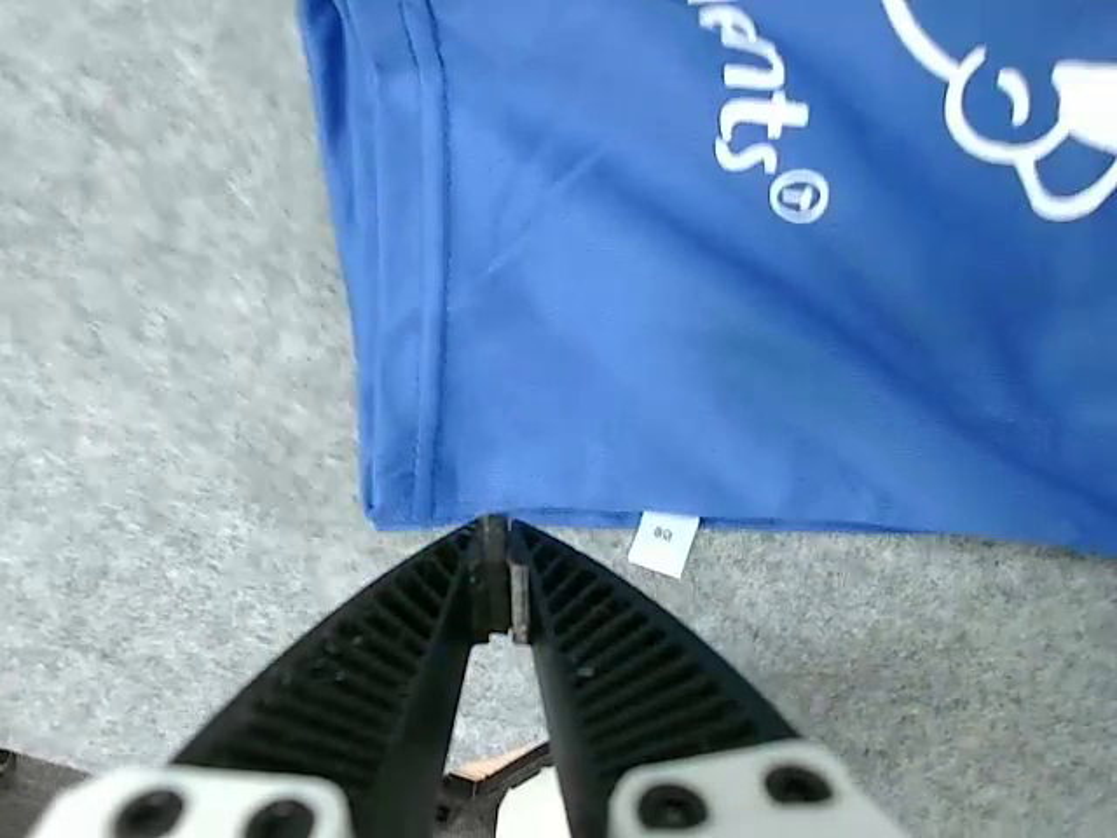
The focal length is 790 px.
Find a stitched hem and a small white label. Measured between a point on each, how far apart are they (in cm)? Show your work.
Stitched hem: at (391, 262), depth ≈ 19.6 cm
Small white label: at (664, 542), depth ≈ 21.5 cm
Offset in the image plane ≈ 10.0 cm
Depth offset = 21.5 − 19.6 = 1.9 cm
Distance = √(offset in the image plane² + depth offset²) = √(10.0² + 1.9²) = 10.2 cm
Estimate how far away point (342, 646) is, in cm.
9.7
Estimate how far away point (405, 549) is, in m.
0.220
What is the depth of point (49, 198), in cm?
19.5
